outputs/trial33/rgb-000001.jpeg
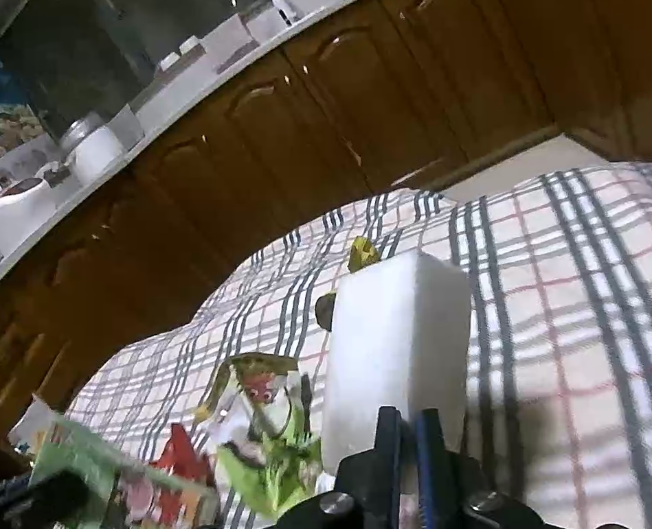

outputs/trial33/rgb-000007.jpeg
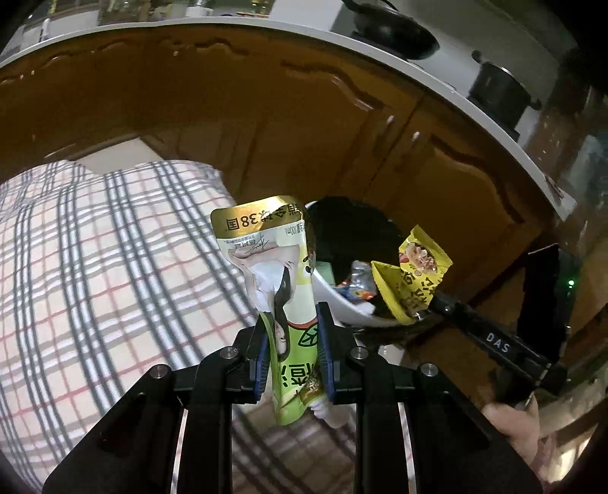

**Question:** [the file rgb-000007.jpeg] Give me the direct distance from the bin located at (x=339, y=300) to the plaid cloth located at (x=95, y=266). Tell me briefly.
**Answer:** Best guess: 248 mm.

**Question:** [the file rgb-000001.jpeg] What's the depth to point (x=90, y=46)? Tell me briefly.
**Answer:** Roughly 1846 mm from the viewpoint.

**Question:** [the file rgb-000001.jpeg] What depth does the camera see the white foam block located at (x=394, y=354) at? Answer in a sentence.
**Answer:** It's 128 mm away.

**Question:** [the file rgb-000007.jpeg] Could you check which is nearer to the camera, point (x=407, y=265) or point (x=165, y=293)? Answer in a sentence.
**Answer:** Point (x=407, y=265) is closest.

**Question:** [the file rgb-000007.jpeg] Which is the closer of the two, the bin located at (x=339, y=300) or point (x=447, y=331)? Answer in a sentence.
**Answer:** The bin located at (x=339, y=300) sits closer.

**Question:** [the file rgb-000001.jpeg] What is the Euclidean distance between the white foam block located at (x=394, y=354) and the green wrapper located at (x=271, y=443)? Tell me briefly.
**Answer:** Just about 116 mm.

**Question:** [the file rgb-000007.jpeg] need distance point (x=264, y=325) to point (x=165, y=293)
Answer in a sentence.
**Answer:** It's about 140 mm.

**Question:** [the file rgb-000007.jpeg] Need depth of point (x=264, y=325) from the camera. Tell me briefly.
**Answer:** Close to 98 mm.

